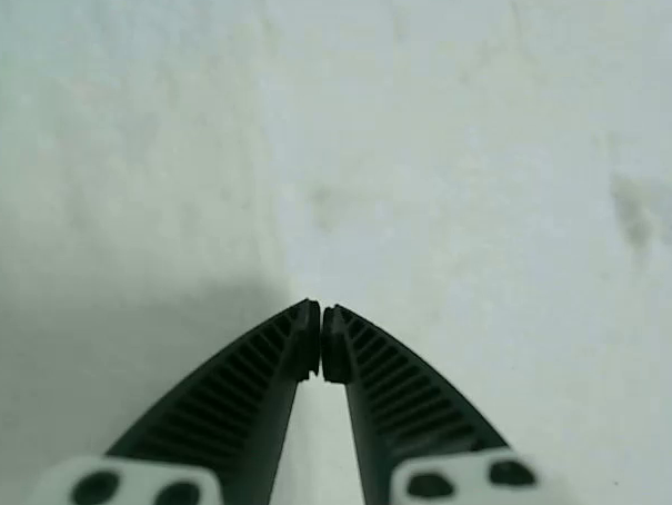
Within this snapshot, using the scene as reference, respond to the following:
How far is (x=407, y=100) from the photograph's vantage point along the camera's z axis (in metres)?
0.161

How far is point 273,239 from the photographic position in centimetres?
14.8

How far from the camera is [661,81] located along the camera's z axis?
19.4cm

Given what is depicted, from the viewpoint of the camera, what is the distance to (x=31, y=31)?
0.436 feet

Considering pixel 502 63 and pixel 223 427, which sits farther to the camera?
pixel 502 63

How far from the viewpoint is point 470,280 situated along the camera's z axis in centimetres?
16.8

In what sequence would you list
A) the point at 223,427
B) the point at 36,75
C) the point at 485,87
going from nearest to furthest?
the point at 223,427, the point at 36,75, the point at 485,87

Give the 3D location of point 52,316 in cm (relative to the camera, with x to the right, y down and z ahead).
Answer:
(-7.3, 1.7, 13.3)

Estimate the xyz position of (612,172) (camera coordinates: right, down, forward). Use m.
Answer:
(0.105, -0.030, 0.188)

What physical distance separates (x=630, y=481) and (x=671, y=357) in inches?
1.92

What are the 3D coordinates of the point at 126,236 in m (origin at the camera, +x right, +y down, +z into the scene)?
(-0.057, -0.004, 0.138)

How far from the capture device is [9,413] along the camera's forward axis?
129 mm

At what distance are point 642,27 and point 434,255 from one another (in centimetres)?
12.8

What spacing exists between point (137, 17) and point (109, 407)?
106mm

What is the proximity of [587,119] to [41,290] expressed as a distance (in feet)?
0.605

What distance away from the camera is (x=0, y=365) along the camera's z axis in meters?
0.127

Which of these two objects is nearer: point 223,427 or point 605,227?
point 223,427

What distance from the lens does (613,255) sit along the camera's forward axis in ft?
0.600

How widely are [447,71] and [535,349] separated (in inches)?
3.89

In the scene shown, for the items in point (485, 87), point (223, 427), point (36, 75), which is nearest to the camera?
point (223, 427)

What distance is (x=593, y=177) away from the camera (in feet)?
0.601
